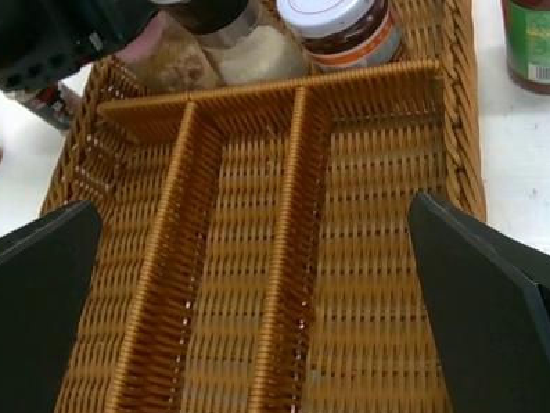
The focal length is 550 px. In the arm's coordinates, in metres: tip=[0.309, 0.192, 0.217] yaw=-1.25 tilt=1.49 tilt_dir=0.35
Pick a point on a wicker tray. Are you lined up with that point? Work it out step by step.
Wicker tray: pixel (215, 223)
Spot straight below the gripper: (412, 358)
Offset right in the image ~ -0.122 m
Offset up in the image ~ 0.104 m
Image right, in the arm's axes = (cos(yaw), sin(yaw)) = (cos(-1.25), sin(-1.25)) = (0.315, -0.949)
Image up, in the arm's axes = (-sin(yaw), cos(yaw)) = (0.949, 0.315)
Move = offset right * image right + offset up * image up = -0.122 * (0.315, -0.949) + 0.104 * (0.949, 0.315) = (0.060, 0.149) m
Goal = tip + move = (0.309, 0.192) + (0.060, 0.149) = (0.369, 0.341) m
Length of the move = sqrt(0.060**2 + 0.149**2) = 0.161 m
Lined up (within 0.02 m)? 0.161 >= 0.02, so no
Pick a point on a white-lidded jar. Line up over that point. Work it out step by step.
White-lidded jar: pixel (334, 4)
Spot straight below the gripper: (412, 358)
Offset right in the image ~ 0.007 m (measured in the arm's xy plane; from this camera angle, the point appears left of the landing spot)
Offset up in the image ~ 0.167 m
Image right, in the arm's axes = (cos(yaw), sin(yaw)) = (cos(-1.25), sin(-1.25)) = (0.315, -0.949)
Image up, in the arm's axes = (-sin(yaw), cos(yaw)) = (0.949, 0.315)
Move = offset right * image right + offset up * image up = 0.007 * (0.315, -0.949) + 0.167 * (0.949, 0.315) = (0.161, 0.046) m
Goal = tip + move = (0.309, 0.192) + (0.161, 0.046) = (0.470, 0.238) m
Length of the move = sqrt(0.161**2 + 0.046**2) = 0.167 m
Lined up before the move (within 0.02 m)? 0.167 >= 0.02, so no
